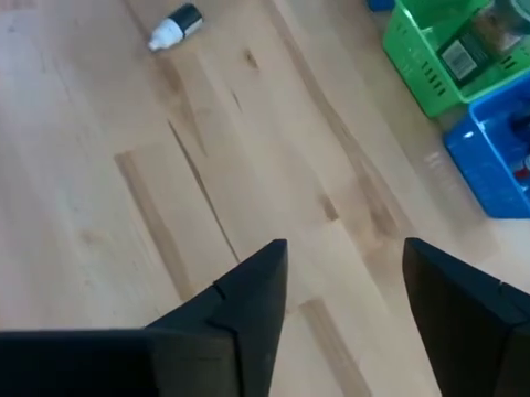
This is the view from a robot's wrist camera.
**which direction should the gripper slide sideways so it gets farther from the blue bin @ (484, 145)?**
Left.

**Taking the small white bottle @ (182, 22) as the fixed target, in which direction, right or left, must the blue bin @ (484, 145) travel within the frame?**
Left.

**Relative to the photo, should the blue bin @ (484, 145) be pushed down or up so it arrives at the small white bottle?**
Up.

